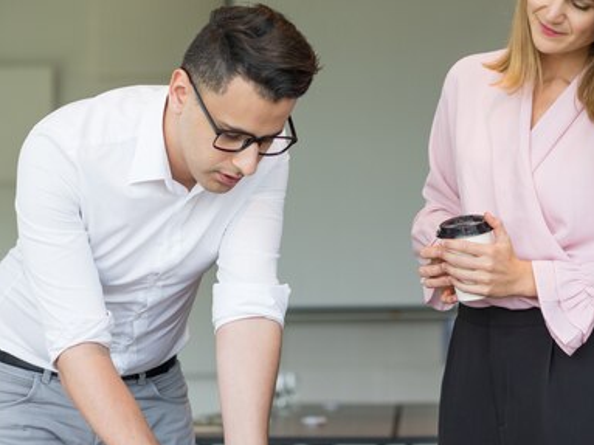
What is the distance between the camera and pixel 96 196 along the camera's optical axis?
211 centimetres

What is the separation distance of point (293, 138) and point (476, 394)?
488 mm

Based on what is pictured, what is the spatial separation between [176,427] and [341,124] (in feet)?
20.7

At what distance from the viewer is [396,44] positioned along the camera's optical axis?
860cm

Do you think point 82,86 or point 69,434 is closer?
point 69,434

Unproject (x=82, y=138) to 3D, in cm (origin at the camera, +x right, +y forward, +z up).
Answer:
(-32, 209, 13)

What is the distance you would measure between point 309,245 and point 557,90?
6314 millimetres

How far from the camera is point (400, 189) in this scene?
8543mm

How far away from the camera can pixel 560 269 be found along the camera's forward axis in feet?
6.80

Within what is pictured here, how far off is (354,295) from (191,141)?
6542 mm

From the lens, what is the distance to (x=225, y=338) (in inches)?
82.6

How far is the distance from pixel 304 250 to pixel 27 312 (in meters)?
6.29

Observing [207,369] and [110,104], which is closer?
[110,104]

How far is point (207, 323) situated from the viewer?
9.07m

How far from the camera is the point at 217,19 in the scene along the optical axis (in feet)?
6.50

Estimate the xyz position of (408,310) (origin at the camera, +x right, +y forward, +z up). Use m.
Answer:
(0.70, 8.56, -0.55)

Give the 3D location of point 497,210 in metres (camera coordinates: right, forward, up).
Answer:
(0.32, 2.19, 0.02)

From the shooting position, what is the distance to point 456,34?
8562mm

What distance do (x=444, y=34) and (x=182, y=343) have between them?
21.0ft

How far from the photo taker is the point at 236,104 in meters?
1.89

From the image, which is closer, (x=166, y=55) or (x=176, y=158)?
(x=176, y=158)
